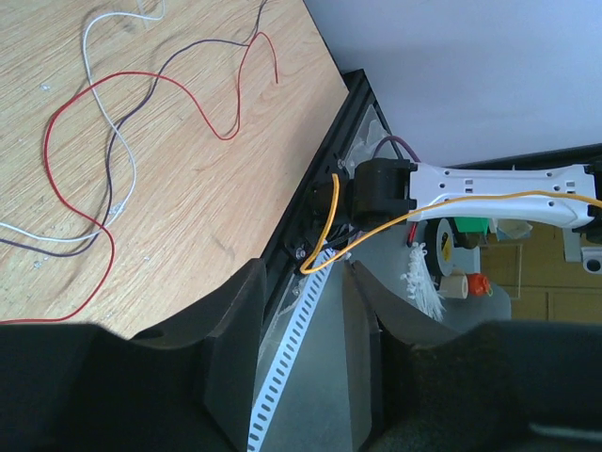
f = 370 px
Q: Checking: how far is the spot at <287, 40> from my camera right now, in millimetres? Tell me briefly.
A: Along the camera's viewing axis, the spot at <287, 40> is 527 mm out.
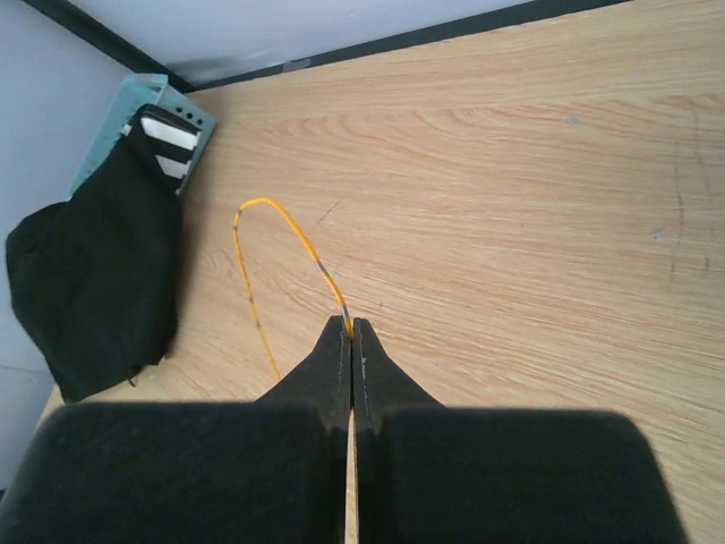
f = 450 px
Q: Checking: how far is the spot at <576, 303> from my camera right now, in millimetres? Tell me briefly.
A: Along the camera's viewing axis, the spot at <576, 303> is 235 mm out.
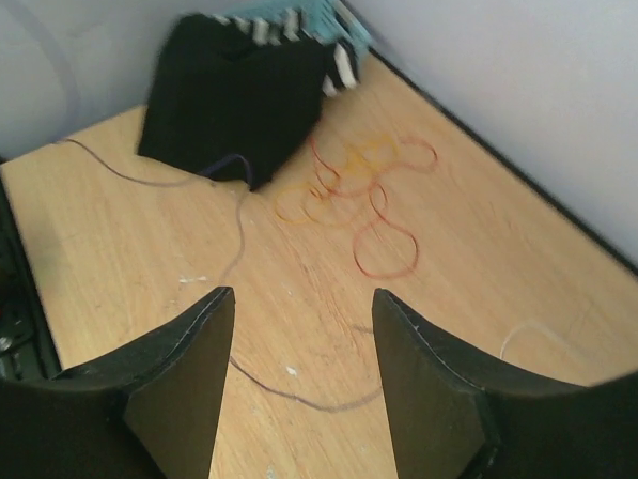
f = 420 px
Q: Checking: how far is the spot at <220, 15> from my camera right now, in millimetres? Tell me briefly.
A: Along the camera's viewing axis, the spot at <220, 15> is 792 mm out.
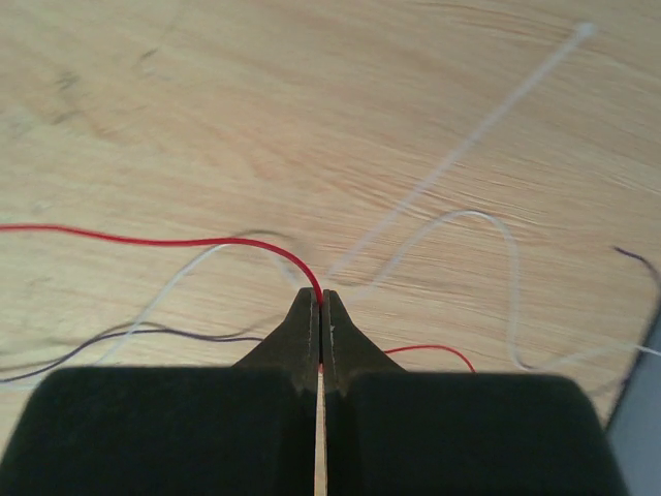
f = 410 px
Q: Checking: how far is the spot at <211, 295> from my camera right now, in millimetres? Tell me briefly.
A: Along the camera's viewing axis, the spot at <211, 295> is 261 mm out.
